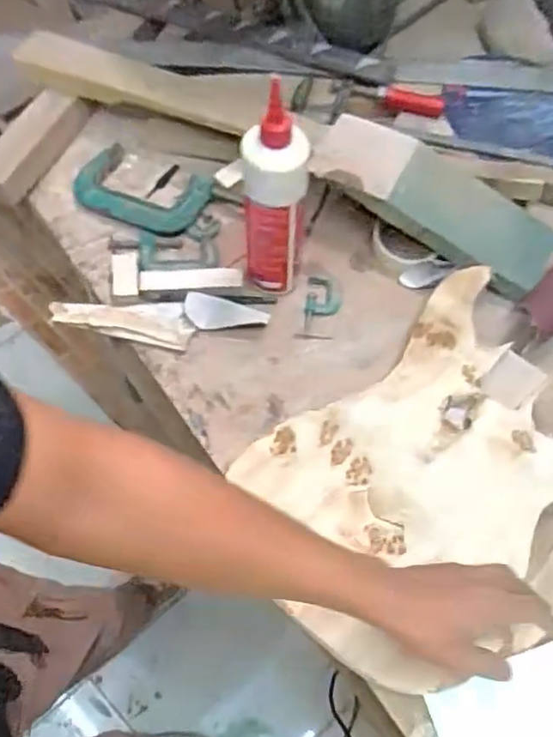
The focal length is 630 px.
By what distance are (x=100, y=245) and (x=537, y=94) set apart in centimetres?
61.2

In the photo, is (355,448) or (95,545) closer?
(95,545)

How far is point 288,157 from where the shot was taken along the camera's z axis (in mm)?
647

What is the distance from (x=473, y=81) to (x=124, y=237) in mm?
509

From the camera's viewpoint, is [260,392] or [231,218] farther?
[231,218]

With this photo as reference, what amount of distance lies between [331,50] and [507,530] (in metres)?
0.679

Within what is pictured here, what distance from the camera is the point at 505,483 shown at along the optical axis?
1.991ft

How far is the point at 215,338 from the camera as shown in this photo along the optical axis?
749 mm

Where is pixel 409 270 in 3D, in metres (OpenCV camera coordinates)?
(0.159, -0.108, 0.788)

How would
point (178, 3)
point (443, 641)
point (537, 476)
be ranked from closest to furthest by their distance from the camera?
point (443, 641) < point (537, 476) < point (178, 3)

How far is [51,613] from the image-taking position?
2.171 feet

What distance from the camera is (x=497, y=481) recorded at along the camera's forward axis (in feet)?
1.991

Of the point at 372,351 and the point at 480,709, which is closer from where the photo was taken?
the point at 480,709

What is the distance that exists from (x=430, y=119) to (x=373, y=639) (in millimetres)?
674

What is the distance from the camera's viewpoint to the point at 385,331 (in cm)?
74.1

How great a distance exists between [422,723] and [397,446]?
0.878 feet

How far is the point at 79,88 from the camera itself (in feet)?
2.922

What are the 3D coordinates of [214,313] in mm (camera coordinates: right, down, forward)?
(-72, -55, 759)

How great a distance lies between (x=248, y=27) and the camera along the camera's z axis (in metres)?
0.964

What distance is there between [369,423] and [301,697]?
75.7 cm

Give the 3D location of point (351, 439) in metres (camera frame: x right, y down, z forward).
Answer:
(0.076, 0.076, 0.628)

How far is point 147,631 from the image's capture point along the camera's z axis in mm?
1199

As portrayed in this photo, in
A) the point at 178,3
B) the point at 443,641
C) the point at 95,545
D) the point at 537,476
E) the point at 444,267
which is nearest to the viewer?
the point at 95,545
